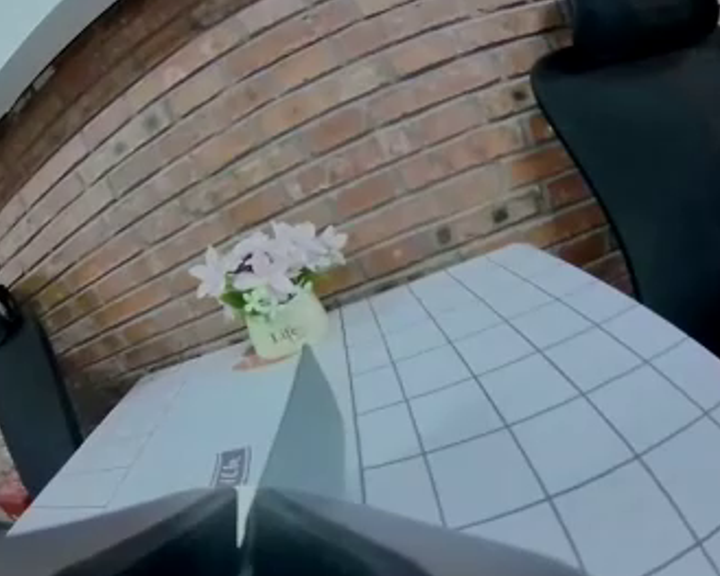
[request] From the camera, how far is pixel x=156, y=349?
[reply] It's 25.1 inches away.
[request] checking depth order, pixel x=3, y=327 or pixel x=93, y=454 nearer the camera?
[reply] Pixel x=93, y=454 is closer.
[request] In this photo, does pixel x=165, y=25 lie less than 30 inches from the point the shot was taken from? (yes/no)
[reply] Yes
